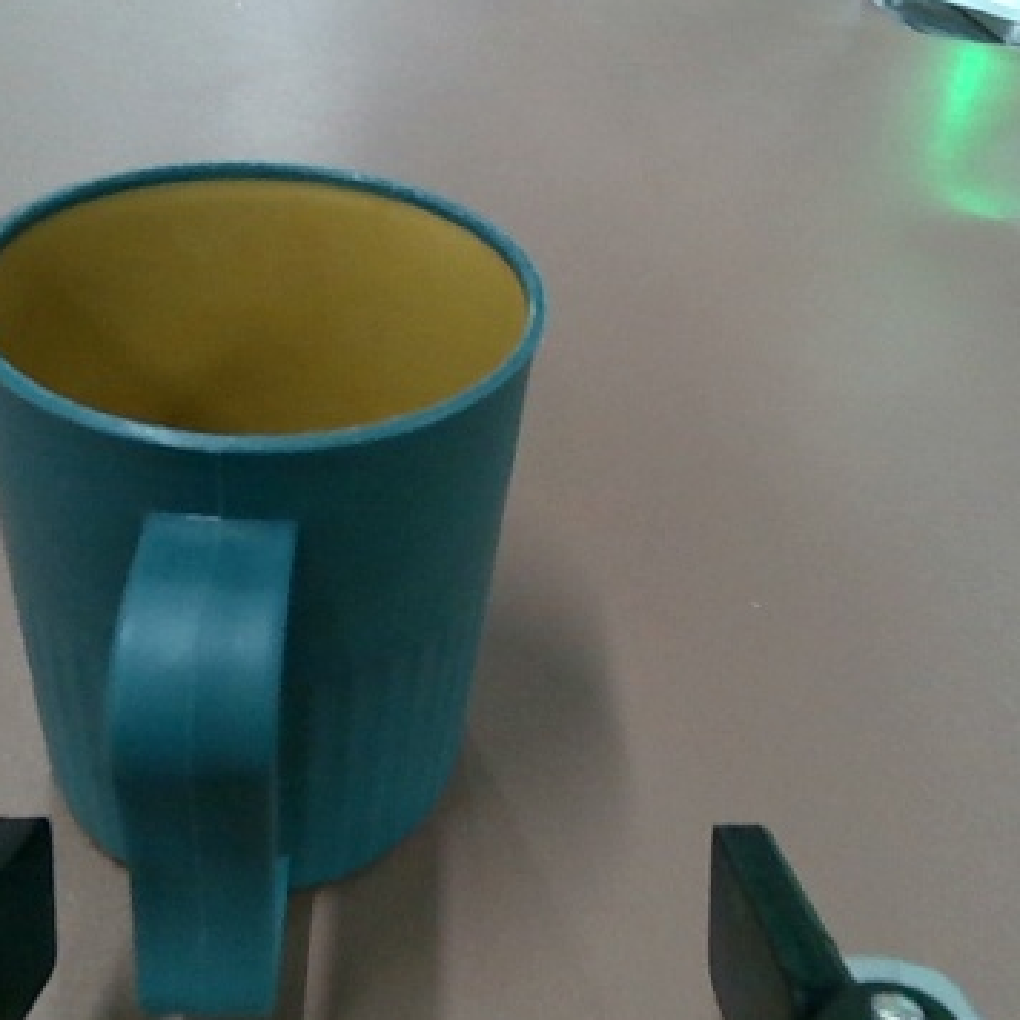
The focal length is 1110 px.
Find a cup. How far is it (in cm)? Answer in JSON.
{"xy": [253, 373], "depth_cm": 20.5}
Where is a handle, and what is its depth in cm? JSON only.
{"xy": [196, 666], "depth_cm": 11.9}
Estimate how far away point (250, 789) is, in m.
0.122
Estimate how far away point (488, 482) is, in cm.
15.5
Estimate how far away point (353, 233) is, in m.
0.190
